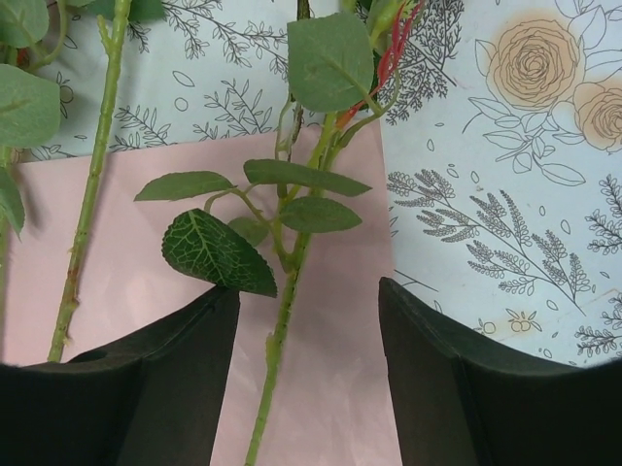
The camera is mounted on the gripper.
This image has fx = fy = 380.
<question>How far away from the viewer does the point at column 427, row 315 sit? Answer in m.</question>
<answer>~0.103 m</answer>
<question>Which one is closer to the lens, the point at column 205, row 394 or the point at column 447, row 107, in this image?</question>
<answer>The point at column 205, row 394</answer>
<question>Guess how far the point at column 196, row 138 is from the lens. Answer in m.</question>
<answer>~0.175 m</answer>
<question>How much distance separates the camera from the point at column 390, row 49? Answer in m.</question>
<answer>~0.137 m</answer>
